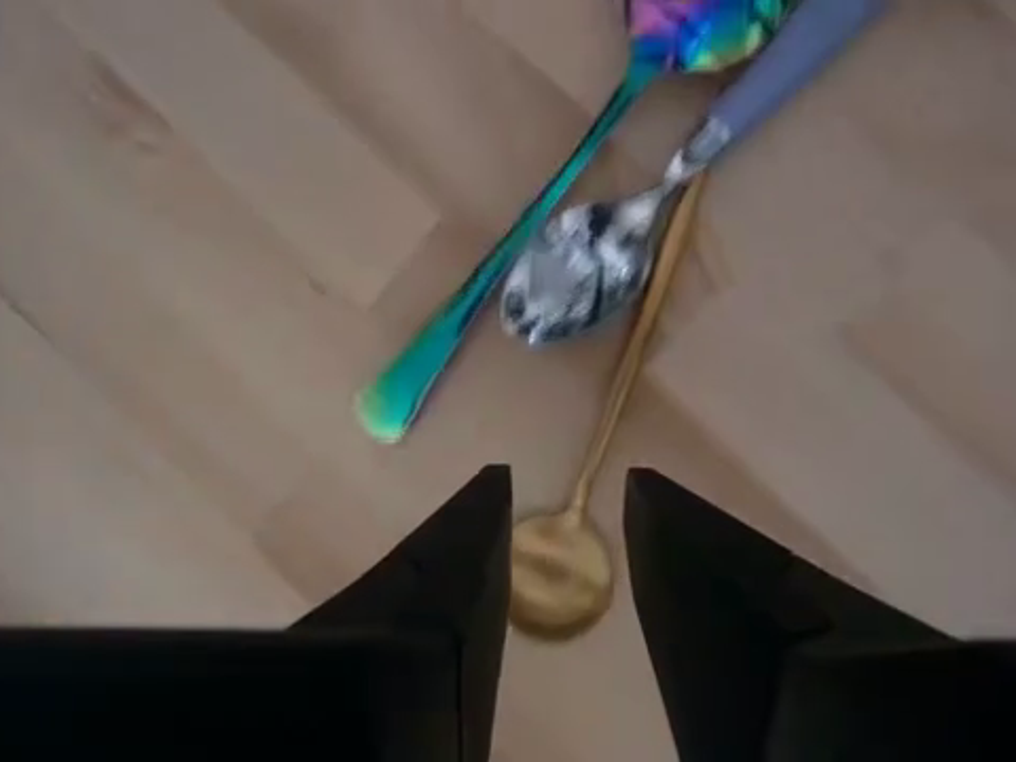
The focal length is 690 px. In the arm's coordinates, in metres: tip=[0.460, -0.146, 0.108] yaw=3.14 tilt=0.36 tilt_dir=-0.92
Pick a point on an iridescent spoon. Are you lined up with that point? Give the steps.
Iridescent spoon: pixel (693, 34)
Where the gripper would land: (628, 425)
Gap right in the image ≈ 0.019 m
Gap up in the image ≈ 0.109 m
Image right, in the arm's axes = (cos(yaw), sin(yaw)) = (cos(3.14), sin(3.14)) = (-1.000, 0.002)
Image up, in the arm's axes = (-sin(yaw), cos(yaw)) = (-0.002, -1.000)
Move = gap right × image right + gap up × image up = 0.019 × (-1.000, 0.002) + 0.109 × (-0.002, -1.000) = (-0.019, -0.109) m
Target = tip + move = (0.460, -0.146) + (-0.019, -0.109) = (0.441, -0.255) m
Length of the move = √((-0.019)² + (-0.109)²) = 0.111 m
Lined up (within 0.02 m)? 0.111 ≥ 0.02, so no
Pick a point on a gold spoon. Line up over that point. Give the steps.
Gold spoon: pixel (561, 557)
Where the gripper would land: (628, 425)
Gap right in the image ≈ -0.019 m
Gap up in the image ≈ -0.040 m
Image right, in the arm's axes = (cos(yaw), sin(yaw)) = (cos(3.14), sin(3.14)) = (-1.000, 0.002)
Image up, in the arm's axes = (-sin(yaw), cos(yaw)) = (-0.002, -1.000)
Move = gap right × image right + gap up × image up = -0.019 × (-1.000, 0.002) + (-0.040) × (-0.002, -1.000) = (0.019, 0.040) m
Target = tip + move = (0.460, -0.146) + (0.019, 0.040) = (0.479, -0.106) m
Length of the move = √(0.019² + 0.040²) = 0.044 m
Lined up to begin with (within 0.02 m)? 0.044 ≥ 0.02, so no
